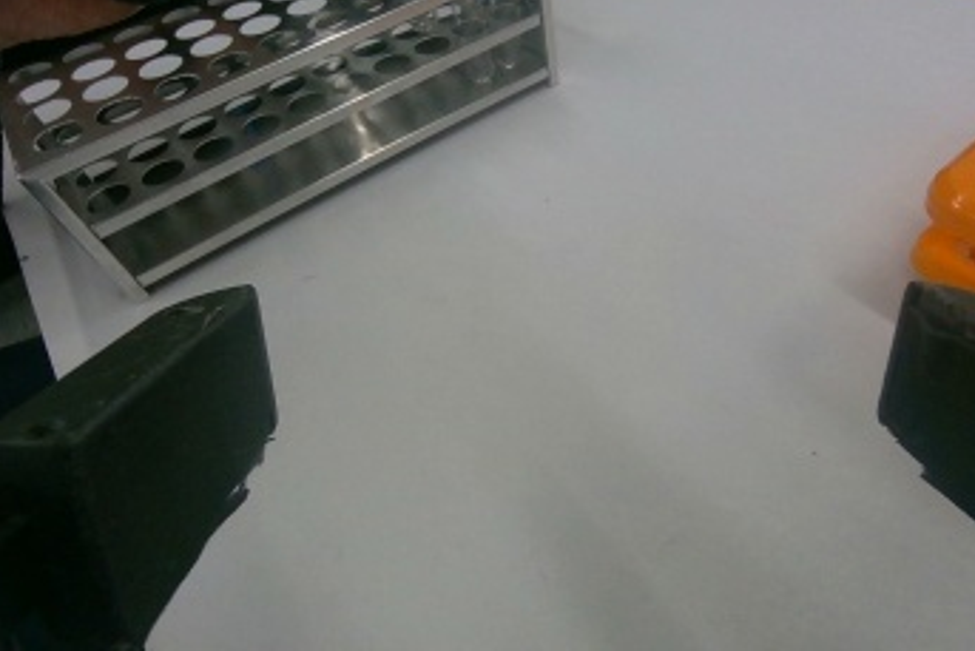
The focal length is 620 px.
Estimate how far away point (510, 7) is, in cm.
31.7
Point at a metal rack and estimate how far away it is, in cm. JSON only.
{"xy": [299, 103], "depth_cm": 28.7}
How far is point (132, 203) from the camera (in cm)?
25.5
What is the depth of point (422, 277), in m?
0.26
